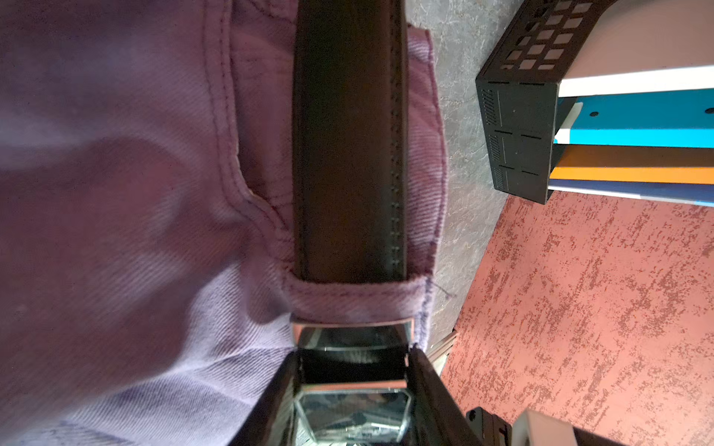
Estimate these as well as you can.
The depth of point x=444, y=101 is 29 centimetres.
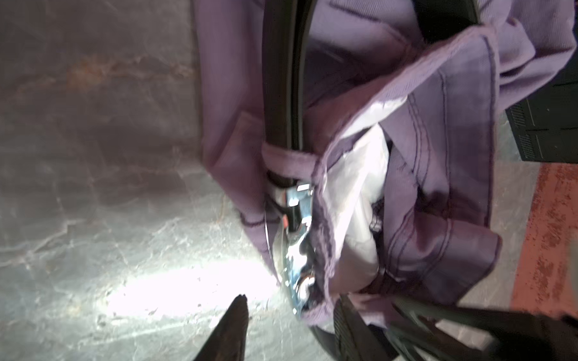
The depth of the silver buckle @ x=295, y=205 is 11 centimetres.
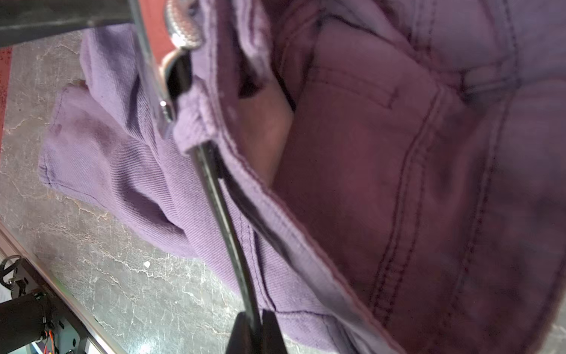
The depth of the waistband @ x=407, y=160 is 13 centimetres.
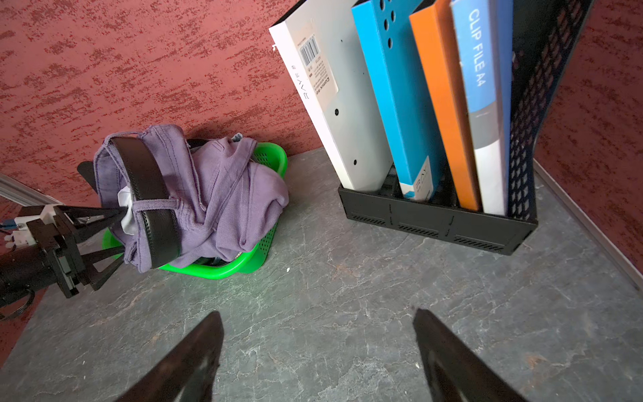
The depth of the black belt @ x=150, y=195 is 29 centimetres.
